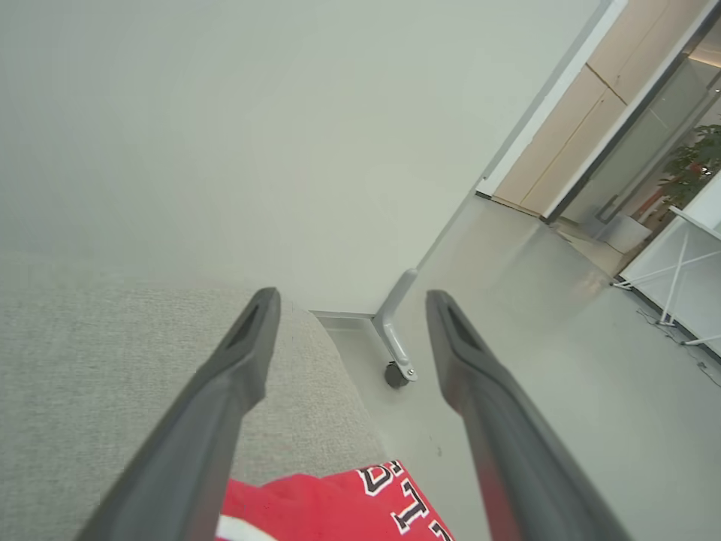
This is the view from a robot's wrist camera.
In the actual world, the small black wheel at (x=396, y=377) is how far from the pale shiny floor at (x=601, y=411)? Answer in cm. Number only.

111.0

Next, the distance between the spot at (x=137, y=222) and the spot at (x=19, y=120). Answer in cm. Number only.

19.2

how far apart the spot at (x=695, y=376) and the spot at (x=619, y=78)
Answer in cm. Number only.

249.4

